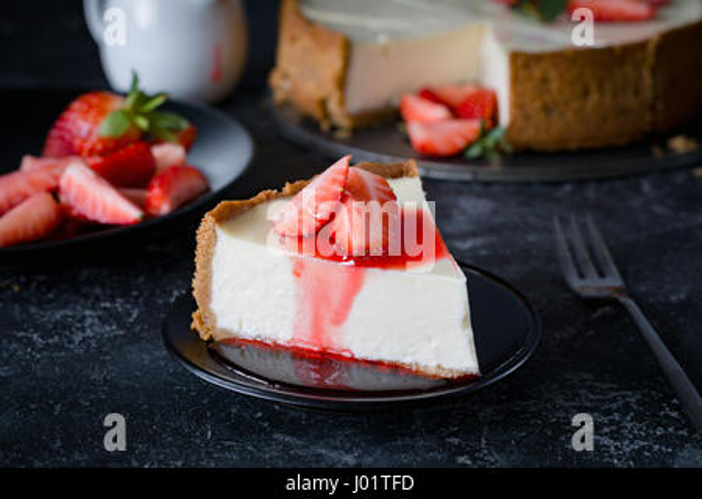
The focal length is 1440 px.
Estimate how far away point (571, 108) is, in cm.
74.2
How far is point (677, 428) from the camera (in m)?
0.52
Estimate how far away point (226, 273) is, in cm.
54.3
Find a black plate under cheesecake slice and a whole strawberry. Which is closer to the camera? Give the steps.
Black plate under cheesecake slice: at (372, 382), depth ≈ 51.5 cm
Whole strawberry: at (111, 123), depth ≈ 66.7 cm
Depths: 51.5 < 66.7
Closer: black plate under cheesecake slice
